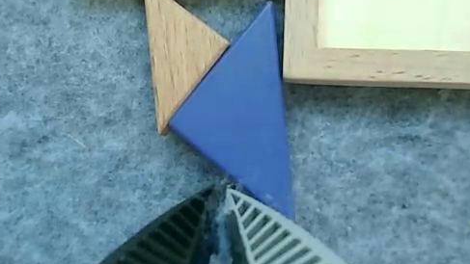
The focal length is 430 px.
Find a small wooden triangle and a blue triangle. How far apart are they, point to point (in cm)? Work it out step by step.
Small wooden triangle: at (185, 46), depth ≈ 13.0 cm
Blue triangle: at (231, 118), depth ≈ 12.7 cm
Difference across the image ≈ 2.6 cm
Depth difference = 13.0 - 12.7 = 0.3 cm
Distance = √(difference across the image² + depth difference²) = √(2.6² + 0.3²) = 2.6 cm
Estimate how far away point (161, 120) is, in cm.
12.9
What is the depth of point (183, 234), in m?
0.107
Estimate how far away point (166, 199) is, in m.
0.135
